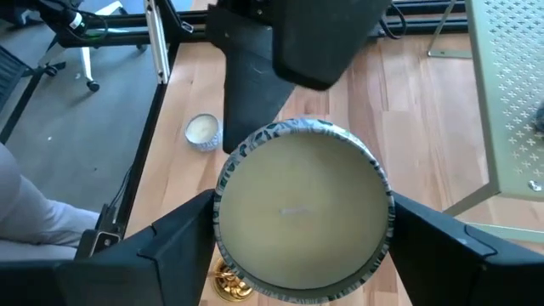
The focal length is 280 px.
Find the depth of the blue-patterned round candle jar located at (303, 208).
The depth is 3.7 inches.

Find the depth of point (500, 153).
The depth is 10.4 inches.

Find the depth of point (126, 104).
The depth is 64.8 inches.

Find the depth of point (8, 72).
The depth is 69.0 inches.

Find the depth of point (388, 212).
The depth is 3.5 inches.

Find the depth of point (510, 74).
The depth is 11.7 inches.

